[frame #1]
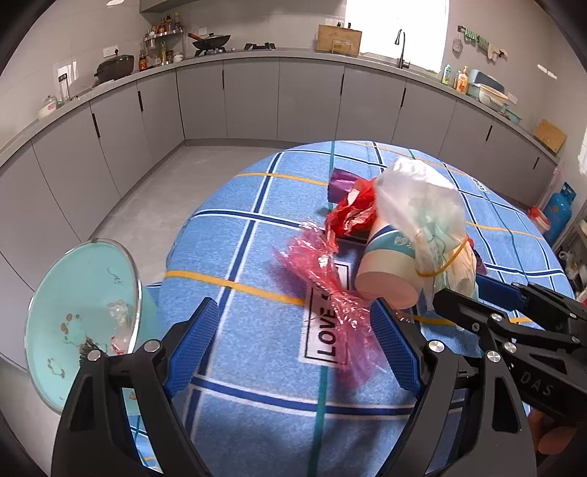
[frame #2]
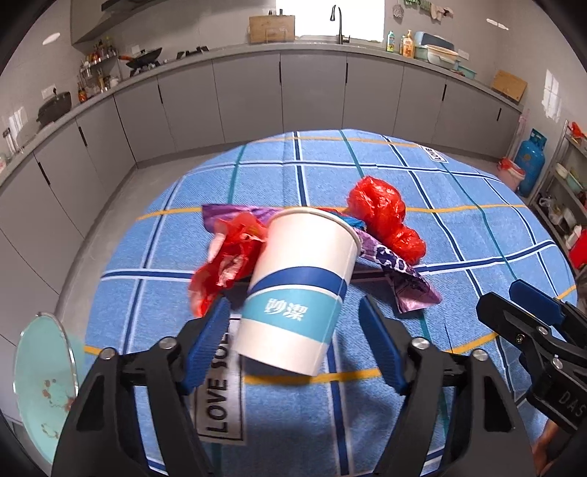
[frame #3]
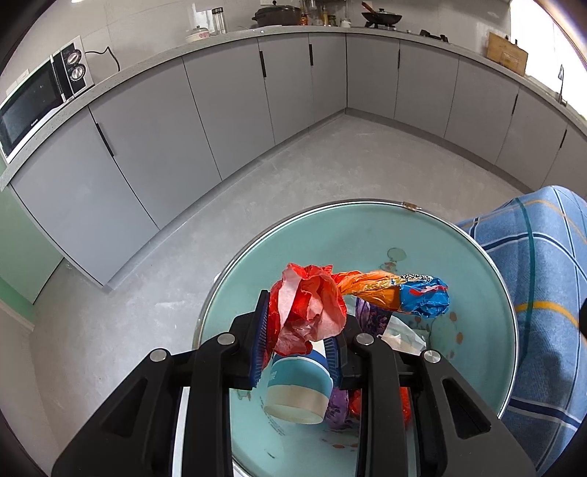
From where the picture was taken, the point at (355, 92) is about 1441 millimeters away.
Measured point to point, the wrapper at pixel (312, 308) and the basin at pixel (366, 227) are 124 millimeters apart.
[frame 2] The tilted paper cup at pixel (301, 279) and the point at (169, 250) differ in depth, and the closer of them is the tilted paper cup at pixel (301, 279).
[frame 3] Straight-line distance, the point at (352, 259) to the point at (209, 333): 150 millimeters.
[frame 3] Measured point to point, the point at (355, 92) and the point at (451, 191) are 1055 millimeters apart.
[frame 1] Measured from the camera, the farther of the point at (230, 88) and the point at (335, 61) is the point at (230, 88).
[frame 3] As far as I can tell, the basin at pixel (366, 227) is 189 millimeters from the camera.
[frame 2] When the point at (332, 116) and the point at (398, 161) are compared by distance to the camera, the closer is the point at (398, 161).
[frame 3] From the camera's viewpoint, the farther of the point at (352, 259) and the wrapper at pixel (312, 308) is the point at (352, 259).
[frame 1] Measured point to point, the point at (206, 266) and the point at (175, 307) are 44 millimeters apart.
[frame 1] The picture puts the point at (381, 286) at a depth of 150 millimeters.
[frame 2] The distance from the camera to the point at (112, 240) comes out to 1022 millimeters.
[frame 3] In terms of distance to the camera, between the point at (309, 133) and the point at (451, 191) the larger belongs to the point at (309, 133).
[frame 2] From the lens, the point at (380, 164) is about 283 millimeters away.
